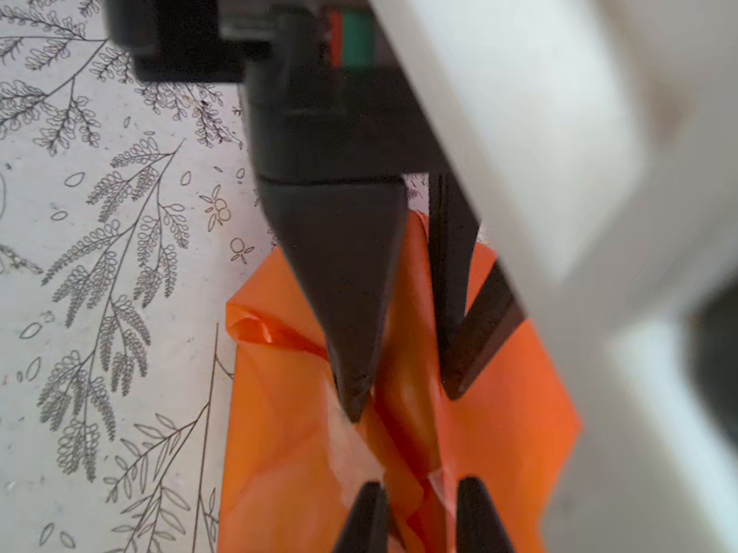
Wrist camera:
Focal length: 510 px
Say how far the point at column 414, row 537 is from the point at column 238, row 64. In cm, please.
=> 9cm
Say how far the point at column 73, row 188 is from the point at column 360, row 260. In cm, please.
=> 14cm
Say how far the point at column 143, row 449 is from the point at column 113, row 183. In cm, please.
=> 8cm
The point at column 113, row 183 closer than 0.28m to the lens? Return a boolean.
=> True
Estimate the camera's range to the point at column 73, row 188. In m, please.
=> 0.18m
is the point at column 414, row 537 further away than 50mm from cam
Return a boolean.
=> True
